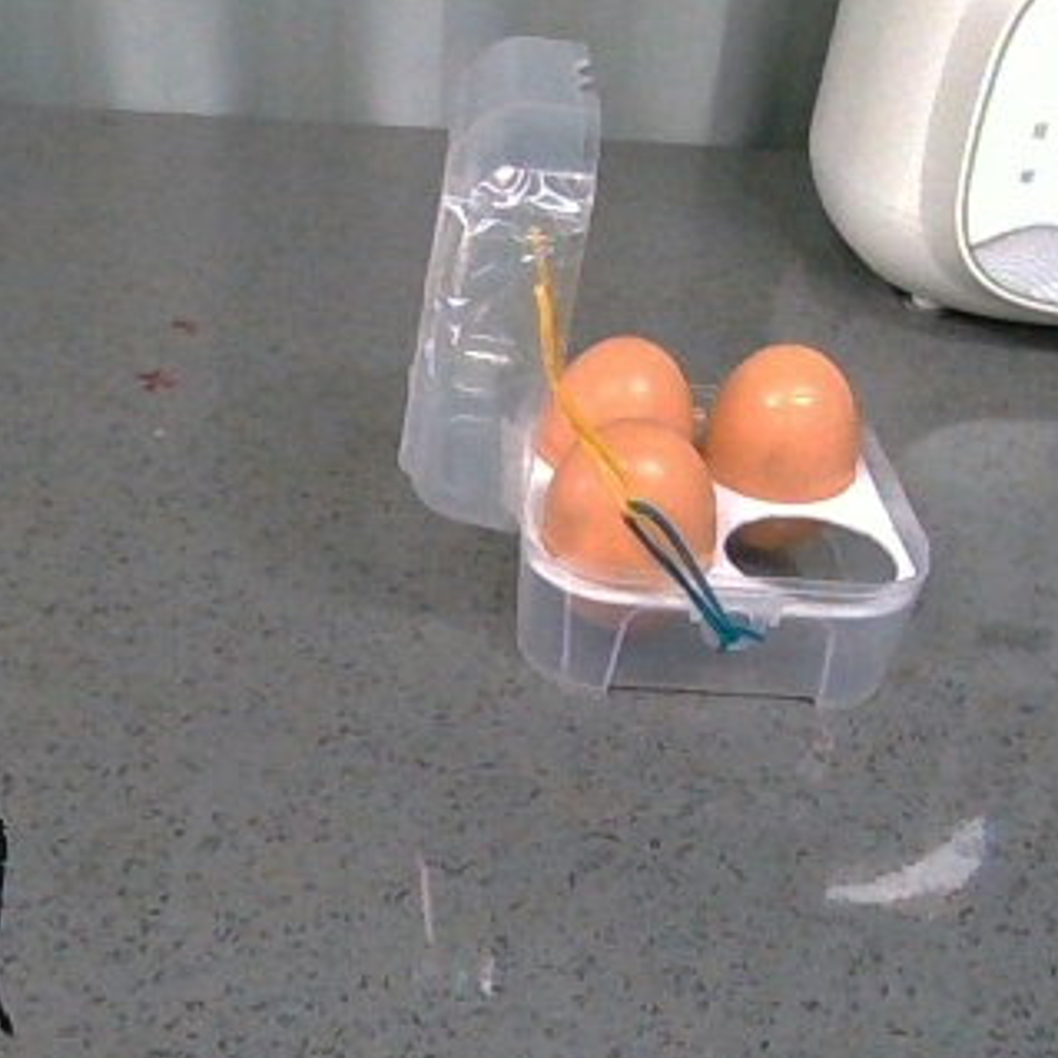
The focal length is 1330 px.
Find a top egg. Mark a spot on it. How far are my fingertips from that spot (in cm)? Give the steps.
Where the fingertips would meet: pixel (537, 823), depth ≈ 10.2 cm
Top egg: pixel (781, 432), depth ≈ 33.7 cm
Ahead = object depth − fingertip depth = 33.7 − 10.2 = 23.5 cm
Right of the fingertips ≈ 8.3 cm
Down from the fingertips ≈ -5.0 cm
Total distance = √(ahead² + right² + down²) = √(23.5² + 8.3² + (-5.0)²) = 25.4 cm
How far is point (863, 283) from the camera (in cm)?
57.1
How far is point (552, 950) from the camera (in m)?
0.257
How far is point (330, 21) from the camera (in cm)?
72.5
